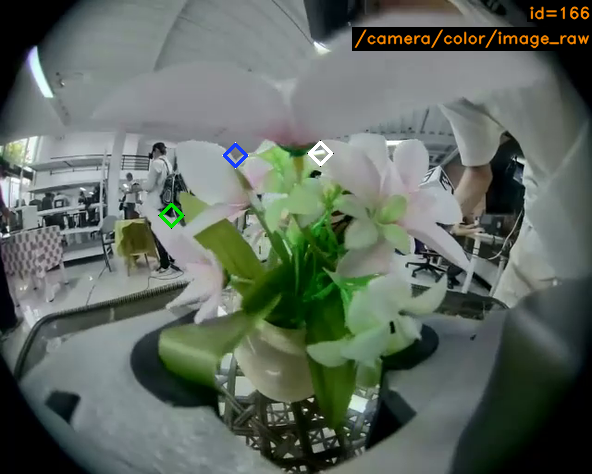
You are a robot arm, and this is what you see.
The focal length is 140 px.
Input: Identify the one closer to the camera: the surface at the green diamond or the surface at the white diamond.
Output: surface at the green diamond
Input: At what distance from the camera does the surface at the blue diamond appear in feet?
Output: 13.2
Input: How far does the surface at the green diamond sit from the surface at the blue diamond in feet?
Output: 11.9
